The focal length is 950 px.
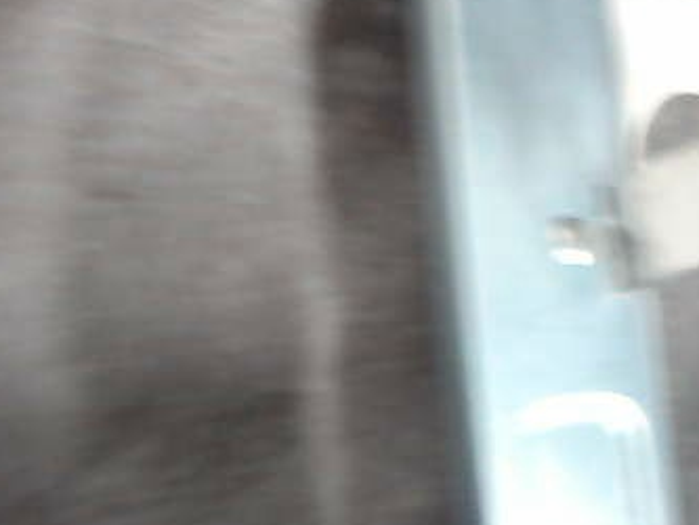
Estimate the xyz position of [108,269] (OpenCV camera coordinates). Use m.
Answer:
(-0.034, 0.001, 0.137)

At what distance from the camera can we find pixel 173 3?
0.151 meters

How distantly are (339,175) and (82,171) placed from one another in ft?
0.139

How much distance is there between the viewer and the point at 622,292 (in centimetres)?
13.1

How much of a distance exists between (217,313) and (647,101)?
100mm

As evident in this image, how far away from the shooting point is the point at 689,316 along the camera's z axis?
19.7 cm

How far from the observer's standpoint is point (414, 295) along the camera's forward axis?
163 mm

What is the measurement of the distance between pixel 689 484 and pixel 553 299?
84 mm

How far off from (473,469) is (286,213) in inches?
2.12

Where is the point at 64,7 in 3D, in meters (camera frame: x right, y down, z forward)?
(-0.041, -0.036, 0.142)

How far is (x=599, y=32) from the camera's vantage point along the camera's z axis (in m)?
0.138

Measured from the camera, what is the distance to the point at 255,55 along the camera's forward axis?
157 millimetres

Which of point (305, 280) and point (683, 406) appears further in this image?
point (683, 406)

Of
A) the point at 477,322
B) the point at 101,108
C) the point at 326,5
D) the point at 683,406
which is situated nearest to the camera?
the point at 477,322

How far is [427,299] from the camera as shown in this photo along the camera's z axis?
0.164 m

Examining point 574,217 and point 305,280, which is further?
point 305,280

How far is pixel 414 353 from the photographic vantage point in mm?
161

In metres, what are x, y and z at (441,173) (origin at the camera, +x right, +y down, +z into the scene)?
(0.012, -0.012, 0.125)

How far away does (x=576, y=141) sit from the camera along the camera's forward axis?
0.132 m

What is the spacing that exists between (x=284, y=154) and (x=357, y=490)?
5.5 centimetres

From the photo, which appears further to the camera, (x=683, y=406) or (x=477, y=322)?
(x=683, y=406)

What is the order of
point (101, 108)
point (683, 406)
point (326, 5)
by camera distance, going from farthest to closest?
point (683, 406) → point (326, 5) → point (101, 108)

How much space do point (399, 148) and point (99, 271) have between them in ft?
0.191
